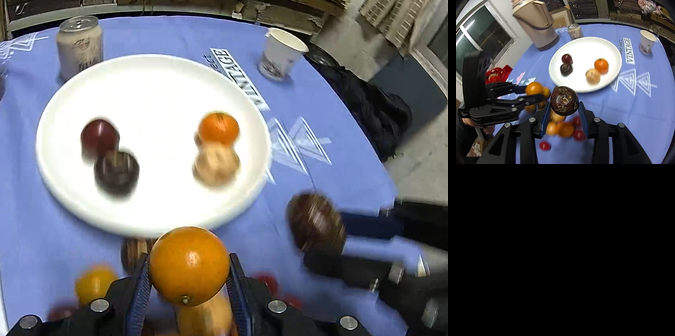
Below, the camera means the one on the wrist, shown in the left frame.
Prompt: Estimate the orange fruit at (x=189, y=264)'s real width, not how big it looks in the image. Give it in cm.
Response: 3.5 cm

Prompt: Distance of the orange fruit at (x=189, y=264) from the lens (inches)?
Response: 3.6 in

